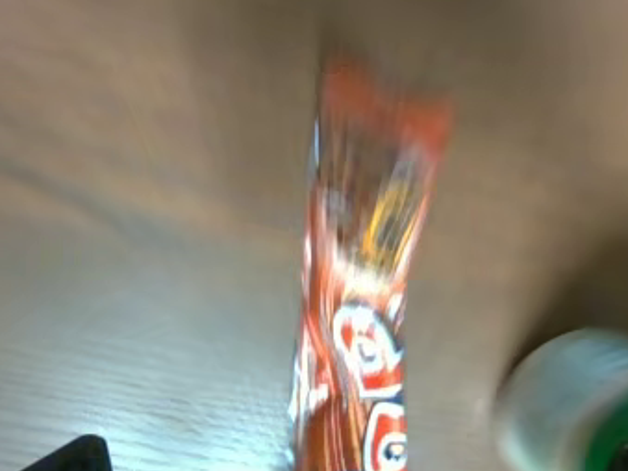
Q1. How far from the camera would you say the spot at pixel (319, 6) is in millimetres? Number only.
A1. 216

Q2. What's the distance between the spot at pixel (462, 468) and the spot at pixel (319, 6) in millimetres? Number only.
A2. 183

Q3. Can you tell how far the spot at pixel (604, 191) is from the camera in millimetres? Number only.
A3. 229

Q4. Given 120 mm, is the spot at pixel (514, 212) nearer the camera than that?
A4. No

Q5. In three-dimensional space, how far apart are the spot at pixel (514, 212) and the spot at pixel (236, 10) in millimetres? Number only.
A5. 125

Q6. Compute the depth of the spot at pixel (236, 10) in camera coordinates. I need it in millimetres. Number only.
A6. 214

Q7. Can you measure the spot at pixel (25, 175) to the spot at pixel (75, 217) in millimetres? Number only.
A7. 22

